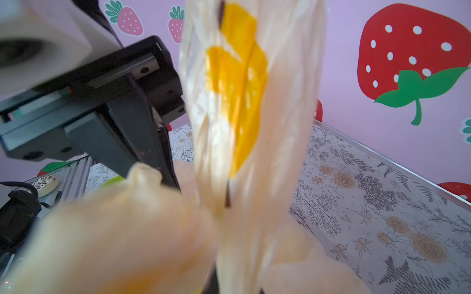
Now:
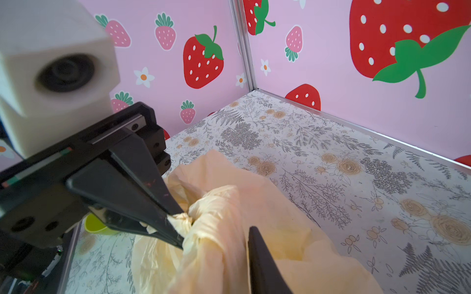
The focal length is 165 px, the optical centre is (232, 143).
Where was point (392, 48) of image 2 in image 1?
[396, 76]
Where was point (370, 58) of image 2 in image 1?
[375, 81]
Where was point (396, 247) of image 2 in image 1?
[378, 258]
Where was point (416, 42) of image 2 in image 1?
[418, 73]
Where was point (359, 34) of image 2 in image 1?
[367, 56]
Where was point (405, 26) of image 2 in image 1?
[411, 58]
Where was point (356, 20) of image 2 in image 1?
[366, 43]
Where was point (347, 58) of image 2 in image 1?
[353, 77]
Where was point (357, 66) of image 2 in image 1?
[361, 86]
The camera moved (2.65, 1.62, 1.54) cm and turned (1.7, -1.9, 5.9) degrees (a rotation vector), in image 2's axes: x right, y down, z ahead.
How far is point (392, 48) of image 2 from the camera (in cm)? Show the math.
Match in image 1: (396, 76)
Lens distortion: small, but non-square pixels can throw off triangulation
Estimated depth: about 31.9 cm
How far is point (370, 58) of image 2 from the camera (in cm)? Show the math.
Match in image 1: (375, 81)
Lens distortion: small, but non-square pixels can throw off triangulation
Estimated depth: about 35.6 cm
